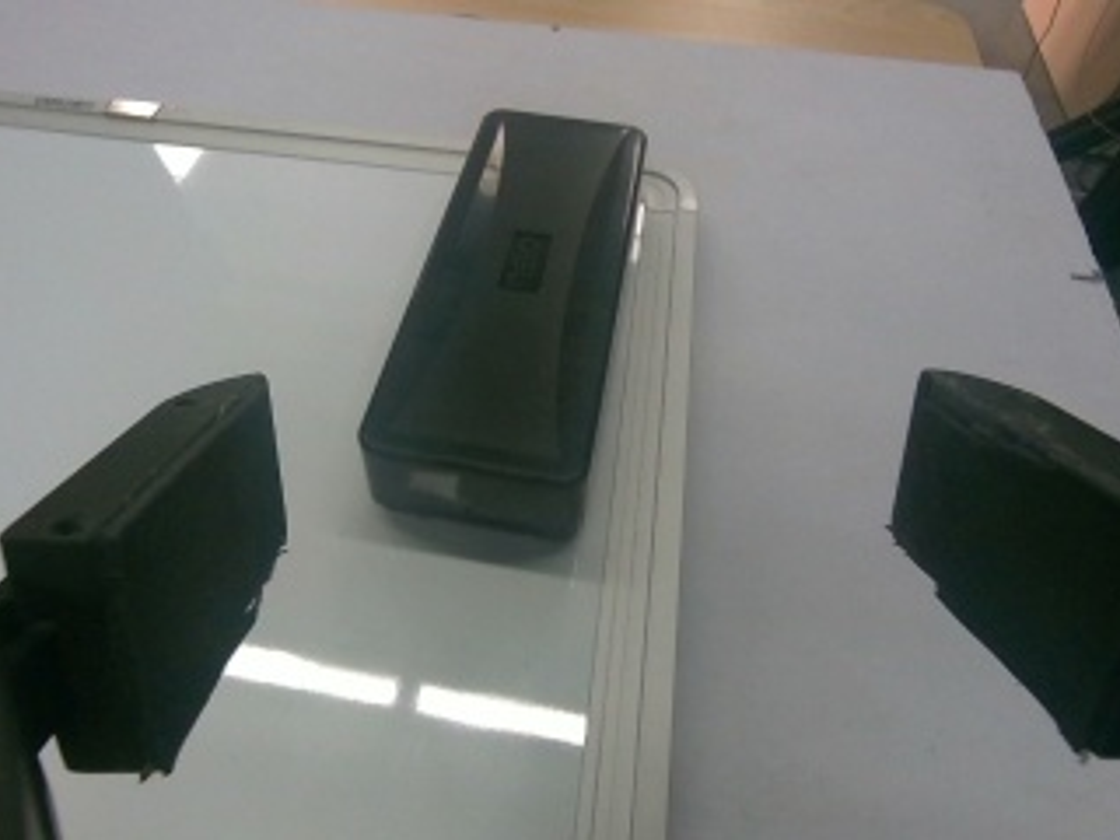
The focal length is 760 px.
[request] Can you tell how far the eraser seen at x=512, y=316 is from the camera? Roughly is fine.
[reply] Approximately 18 cm
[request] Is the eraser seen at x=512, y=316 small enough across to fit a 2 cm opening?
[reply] Nope
